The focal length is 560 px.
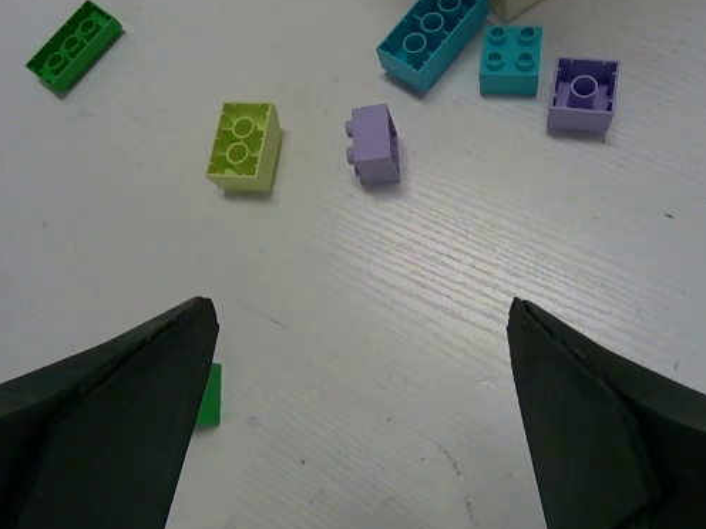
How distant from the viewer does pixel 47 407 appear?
3.15 inches

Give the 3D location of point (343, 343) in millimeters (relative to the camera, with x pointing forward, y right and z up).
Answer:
(292, -5, -41)

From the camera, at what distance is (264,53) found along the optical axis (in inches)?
14.05

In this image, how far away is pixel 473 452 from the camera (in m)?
0.262

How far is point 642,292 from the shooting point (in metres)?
0.262

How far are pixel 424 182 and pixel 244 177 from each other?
0.327ft

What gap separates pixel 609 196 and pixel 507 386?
0.111 meters

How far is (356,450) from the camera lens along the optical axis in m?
0.276

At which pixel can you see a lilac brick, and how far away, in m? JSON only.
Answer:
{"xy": [376, 142], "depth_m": 0.285}

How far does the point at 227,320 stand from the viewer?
0.312 metres

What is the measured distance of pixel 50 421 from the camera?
0.260 ft

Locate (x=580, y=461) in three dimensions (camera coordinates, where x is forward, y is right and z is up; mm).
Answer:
(95, 40, -34)

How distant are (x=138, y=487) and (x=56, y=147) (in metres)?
0.334

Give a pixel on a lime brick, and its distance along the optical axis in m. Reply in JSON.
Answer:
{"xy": [245, 145], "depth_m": 0.315}

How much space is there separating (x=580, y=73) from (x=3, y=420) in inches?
11.49

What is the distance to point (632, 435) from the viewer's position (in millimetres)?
75

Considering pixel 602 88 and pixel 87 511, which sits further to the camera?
pixel 602 88

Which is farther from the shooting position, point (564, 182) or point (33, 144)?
point (33, 144)

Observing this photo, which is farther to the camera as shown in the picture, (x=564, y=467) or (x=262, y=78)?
(x=262, y=78)
